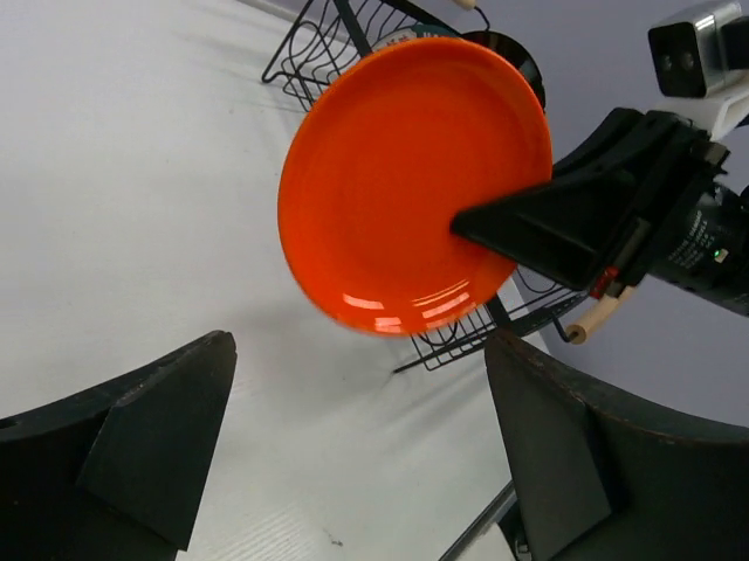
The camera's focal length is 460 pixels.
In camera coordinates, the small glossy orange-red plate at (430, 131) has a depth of 22.7 centimeters.
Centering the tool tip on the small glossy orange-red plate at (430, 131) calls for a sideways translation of 3.2 centimeters right.
